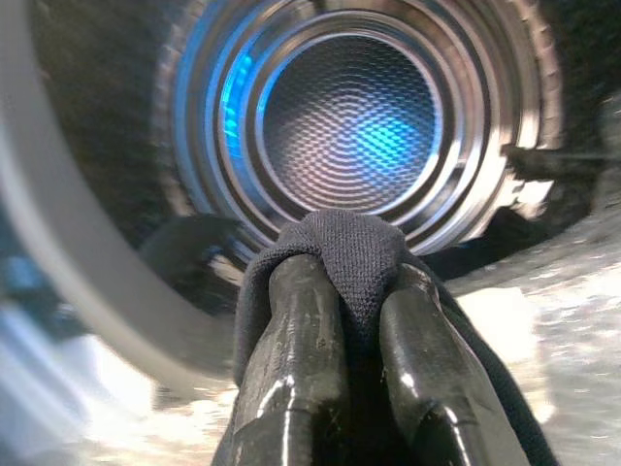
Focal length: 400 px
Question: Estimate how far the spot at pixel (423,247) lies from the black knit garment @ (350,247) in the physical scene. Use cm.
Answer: 64.5 centimeters.

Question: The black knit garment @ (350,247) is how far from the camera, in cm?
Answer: 8.4 centimeters.

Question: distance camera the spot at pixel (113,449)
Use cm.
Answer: 18.9 centimeters.

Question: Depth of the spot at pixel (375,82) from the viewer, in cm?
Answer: 70.9 centimeters.

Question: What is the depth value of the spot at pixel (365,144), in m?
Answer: 0.725 meters.

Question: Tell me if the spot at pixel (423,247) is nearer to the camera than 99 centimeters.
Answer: Yes.

